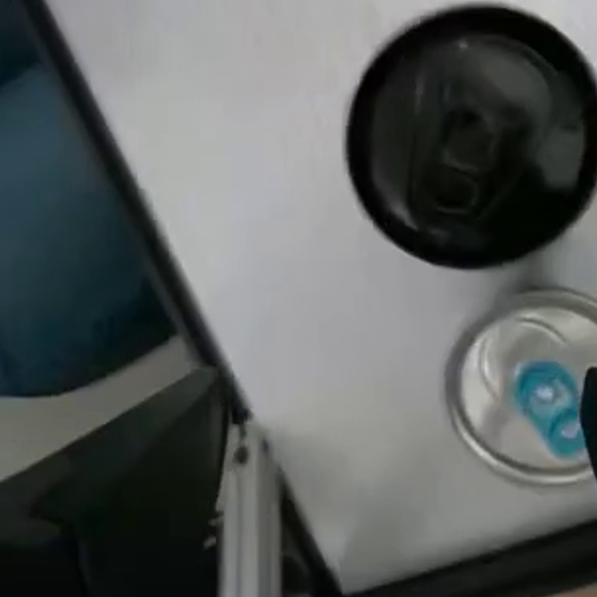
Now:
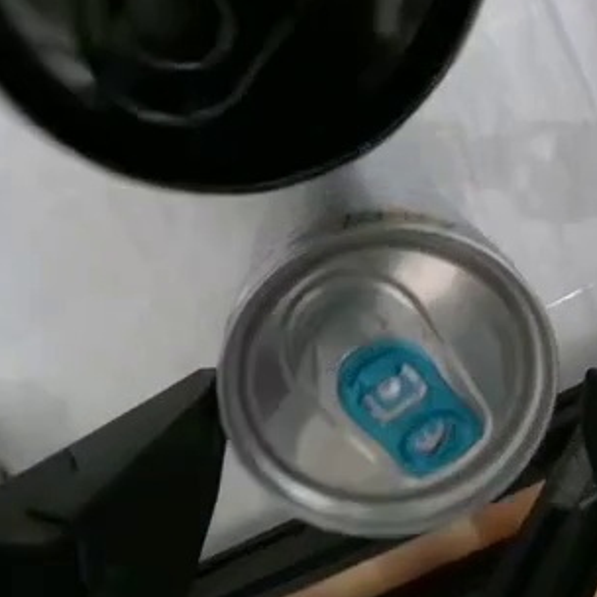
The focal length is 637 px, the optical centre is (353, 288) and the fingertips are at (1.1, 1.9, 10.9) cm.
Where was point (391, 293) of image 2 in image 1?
[551, 335]
